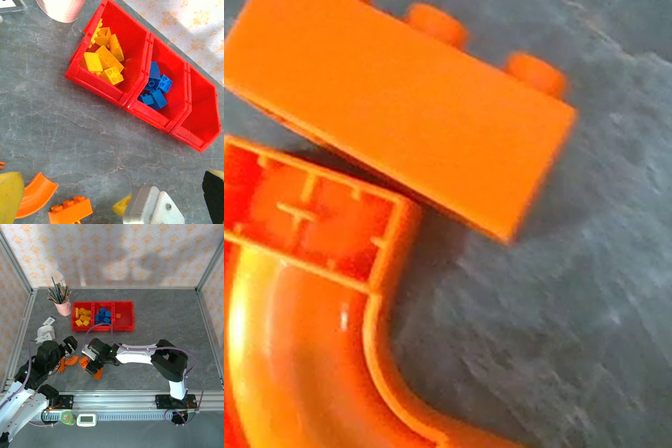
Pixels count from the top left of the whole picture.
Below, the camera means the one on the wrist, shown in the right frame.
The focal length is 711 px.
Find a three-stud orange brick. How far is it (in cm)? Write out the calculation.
Position in the image: (389, 120)
Endpoints: (247, 4), (549, 166)
Apparent size = sqrt((549 - 247)^2 + (166 - 4)^2) = 343 px
Physical size ≈ 4.8 cm
Distance from the camera = focal length * physical size / apparent size = 711 * 4.8 / 343 = 9.9 cm
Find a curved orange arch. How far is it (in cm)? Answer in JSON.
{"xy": [299, 438], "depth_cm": 10.9}
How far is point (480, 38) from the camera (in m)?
0.127
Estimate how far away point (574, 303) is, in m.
0.119
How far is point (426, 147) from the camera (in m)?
0.094
